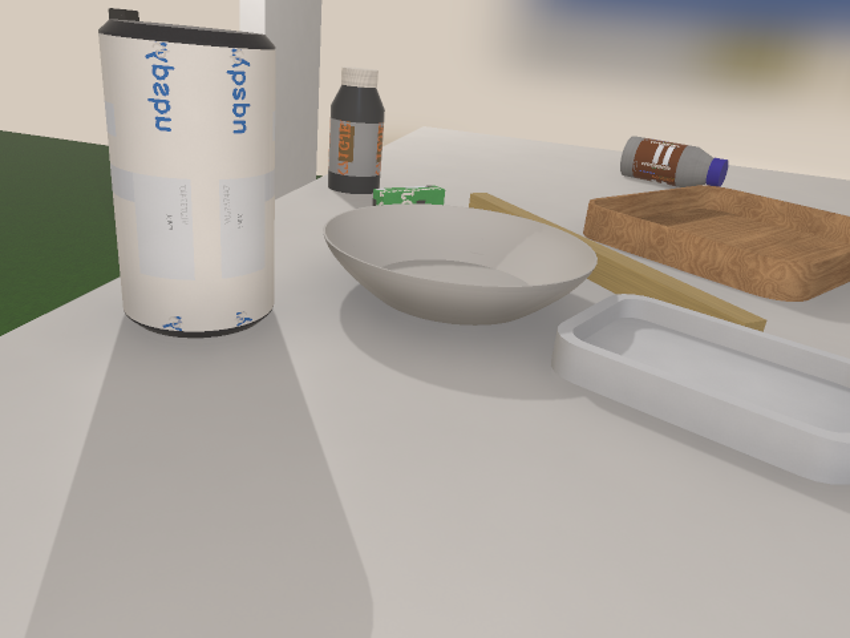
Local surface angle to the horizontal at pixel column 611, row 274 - 90°
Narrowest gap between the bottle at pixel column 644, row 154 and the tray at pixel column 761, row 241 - 9.5 centimeters
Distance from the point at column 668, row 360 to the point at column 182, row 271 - 21.1 centimeters
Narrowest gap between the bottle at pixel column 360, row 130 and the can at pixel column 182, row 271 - 24.0 centimeters
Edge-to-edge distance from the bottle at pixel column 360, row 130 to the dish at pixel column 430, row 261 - 15.5 centimeters
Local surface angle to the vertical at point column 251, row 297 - 0°
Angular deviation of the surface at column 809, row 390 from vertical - 90°
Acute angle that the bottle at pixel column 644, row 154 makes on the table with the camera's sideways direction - 38°
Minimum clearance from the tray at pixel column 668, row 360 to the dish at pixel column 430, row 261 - 1.2 centimeters
